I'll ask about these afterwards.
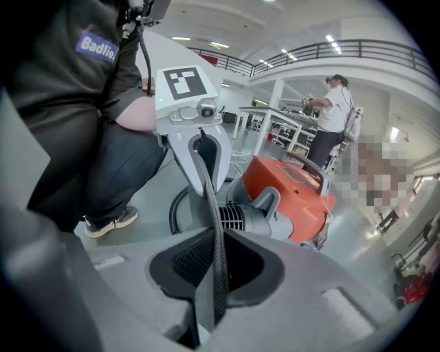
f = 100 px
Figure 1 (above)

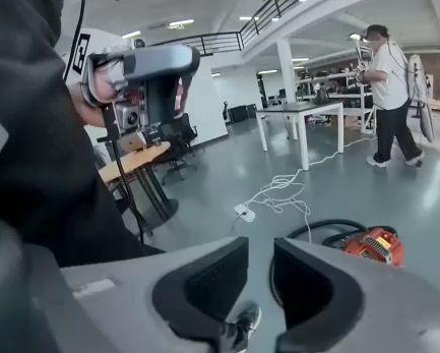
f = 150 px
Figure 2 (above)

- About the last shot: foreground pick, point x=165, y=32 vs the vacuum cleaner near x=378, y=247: the vacuum cleaner near x=378, y=247
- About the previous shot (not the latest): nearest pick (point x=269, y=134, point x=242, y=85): point x=269, y=134
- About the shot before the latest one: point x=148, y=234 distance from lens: 0.40 metres
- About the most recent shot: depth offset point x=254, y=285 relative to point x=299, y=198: -0.48 metres
